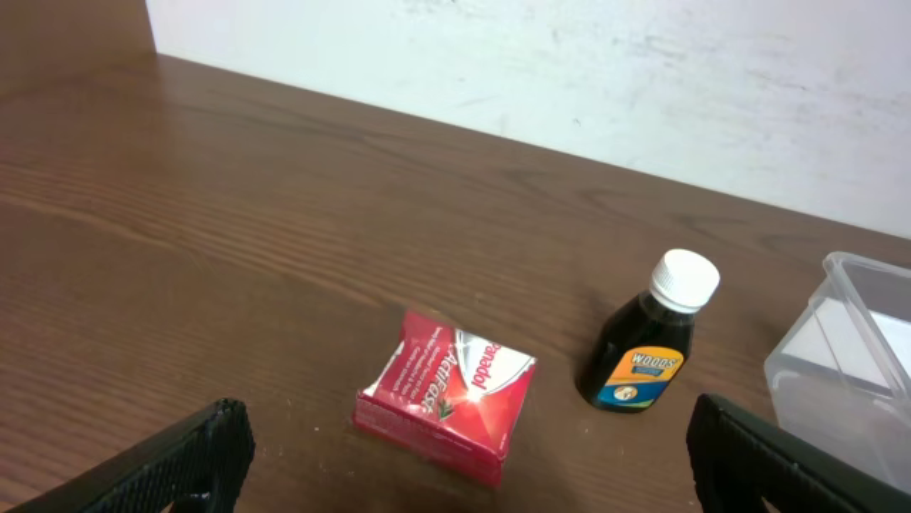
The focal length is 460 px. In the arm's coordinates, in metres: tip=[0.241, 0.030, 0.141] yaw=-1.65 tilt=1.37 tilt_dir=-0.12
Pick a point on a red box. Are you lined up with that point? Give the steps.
Red box: at (449, 392)
Going straight down, the gripper lands: below the picture
Offset right in the picture ~ 0.018 m
Offset up in the picture ~ 0.097 m
Picture right, in the arm's axes = (cos(yaw), sin(yaw)) = (cos(-1.65), sin(-1.65)) = (-0.079, -0.997)
Picture up, in the arm's axes = (-sin(yaw), cos(yaw)) = (0.997, -0.079)
Move = offset right * picture right + offset up * picture up = 0.018 * (-0.079, -0.997) + 0.097 * (0.997, -0.079) = (0.095, -0.026) m
New position = tip + move = (0.241, 0.030) + (0.095, -0.026) = (0.336, 0.004) m
Length of the move = sqrt(0.095**2 + (-0.026)**2) = 0.098 m
Lined up (within 0.02 m)? 0.098 >= 0.02, so no
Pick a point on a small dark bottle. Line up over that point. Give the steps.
Small dark bottle: at (648, 342)
Going straight down, the gripper lands: below the picture
Offset right in the picture ~ 0.124 m
Offset up in the picture ~ 0.119 m
Picture right, in the arm's axes = (cos(yaw), sin(yaw)) = (cos(-1.65), sin(-1.65)) = (-0.079, -0.997)
Picture up, in the arm's axes = (-sin(yaw), cos(yaw)) = (0.997, -0.079)
Move = offset right * picture right + offset up * picture up = 0.124 * (-0.079, -0.997) + 0.119 * (0.997, -0.079) = (0.109, -0.133) m
New position = tip + move = (0.241, 0.030) + (0.109, -0.133) = (0.350, -0.103) m
Length of the move = sqrt(0.109**2 + (-0.133)**2) = 0.172 m
Already lined up (within 0.02 m)? 0.172 >= 0.02, so no
